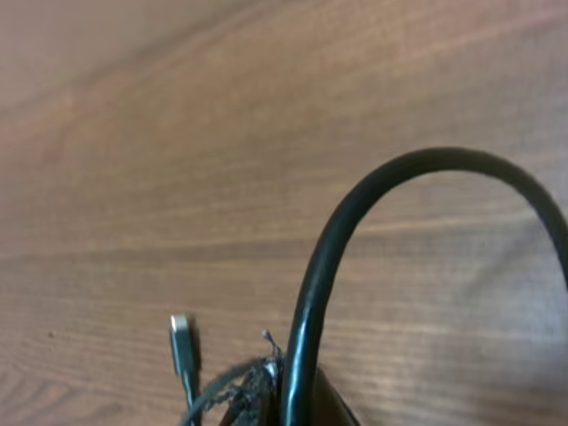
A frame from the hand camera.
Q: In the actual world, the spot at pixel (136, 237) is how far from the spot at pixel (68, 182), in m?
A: About 0.119 m
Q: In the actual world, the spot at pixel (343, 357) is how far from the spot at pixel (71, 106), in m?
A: About 0.355 m
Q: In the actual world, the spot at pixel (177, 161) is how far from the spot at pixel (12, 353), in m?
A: About 0.204 m
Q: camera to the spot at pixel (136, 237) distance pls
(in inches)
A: About 12.1 in
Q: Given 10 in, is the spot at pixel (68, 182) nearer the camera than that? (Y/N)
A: N
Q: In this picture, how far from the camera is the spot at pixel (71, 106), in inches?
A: About 16.8 in
